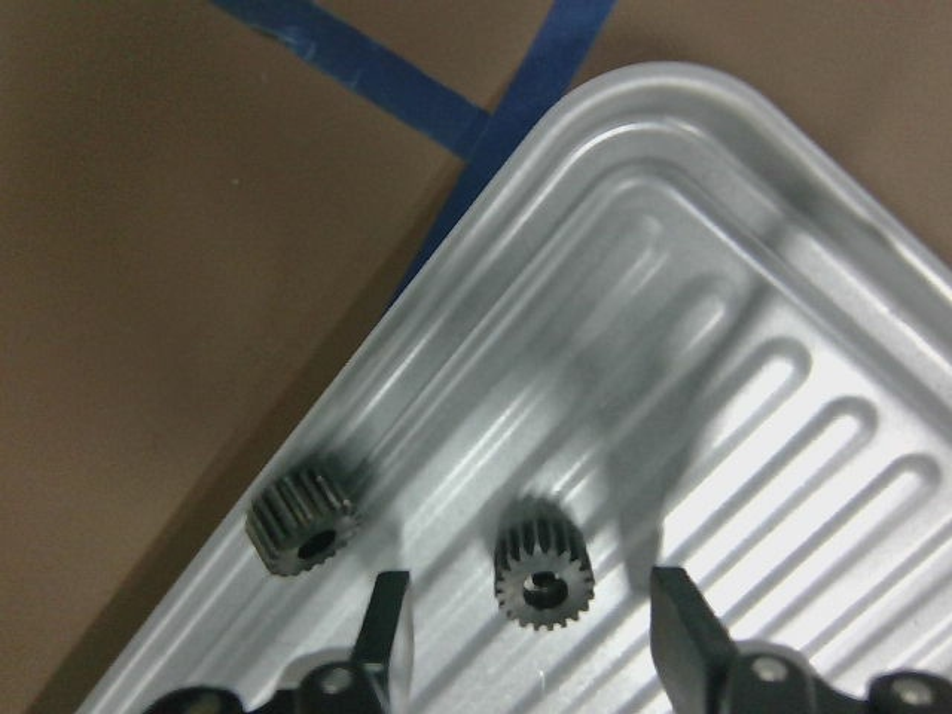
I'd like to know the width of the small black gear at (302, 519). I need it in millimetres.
20 mm
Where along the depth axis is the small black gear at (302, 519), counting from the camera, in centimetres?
14.2 cm
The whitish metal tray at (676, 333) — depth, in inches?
5.6 in
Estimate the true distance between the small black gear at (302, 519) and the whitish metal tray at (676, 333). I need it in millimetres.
86 mm
